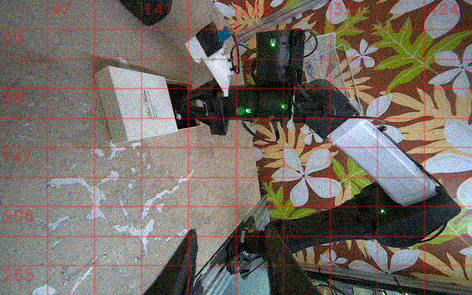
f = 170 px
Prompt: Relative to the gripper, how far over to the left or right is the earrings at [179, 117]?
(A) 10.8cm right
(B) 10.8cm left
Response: B

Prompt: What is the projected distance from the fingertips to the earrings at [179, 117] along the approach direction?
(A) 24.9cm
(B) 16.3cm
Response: A

